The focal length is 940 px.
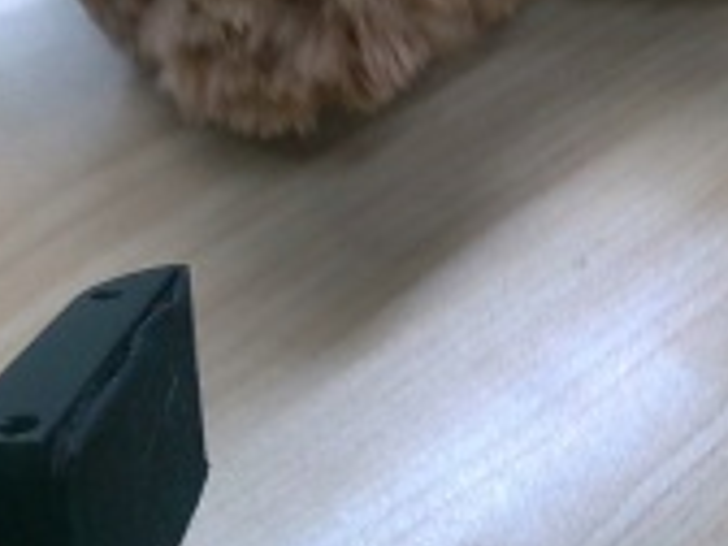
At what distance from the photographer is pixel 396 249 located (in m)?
0.217

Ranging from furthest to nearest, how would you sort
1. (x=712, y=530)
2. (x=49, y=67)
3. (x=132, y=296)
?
(x=49, y=67) → (x=712, y=530) → (x=132, y=296)

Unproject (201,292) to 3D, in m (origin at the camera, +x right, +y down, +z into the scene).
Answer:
(-0.035, 0.005, 0.212)

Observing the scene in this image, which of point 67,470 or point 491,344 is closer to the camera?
point 67,470

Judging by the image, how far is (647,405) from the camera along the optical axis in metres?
0.189

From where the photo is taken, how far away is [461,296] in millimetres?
208

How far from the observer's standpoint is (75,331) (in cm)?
9.2

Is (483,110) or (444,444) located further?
(483,110)

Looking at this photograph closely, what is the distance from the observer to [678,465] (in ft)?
0.591

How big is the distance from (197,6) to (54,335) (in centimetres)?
13.7

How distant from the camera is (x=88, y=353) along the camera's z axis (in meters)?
0.087

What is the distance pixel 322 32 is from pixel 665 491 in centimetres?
12.1

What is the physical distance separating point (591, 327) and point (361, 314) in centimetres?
5.0

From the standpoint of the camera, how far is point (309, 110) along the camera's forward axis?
223 millimetres

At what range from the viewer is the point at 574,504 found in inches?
6.92

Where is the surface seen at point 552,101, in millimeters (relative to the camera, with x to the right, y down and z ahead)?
(50, -44, 247)

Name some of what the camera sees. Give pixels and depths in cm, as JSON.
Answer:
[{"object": "furry paw", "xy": [275, 10], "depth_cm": 21.0}]
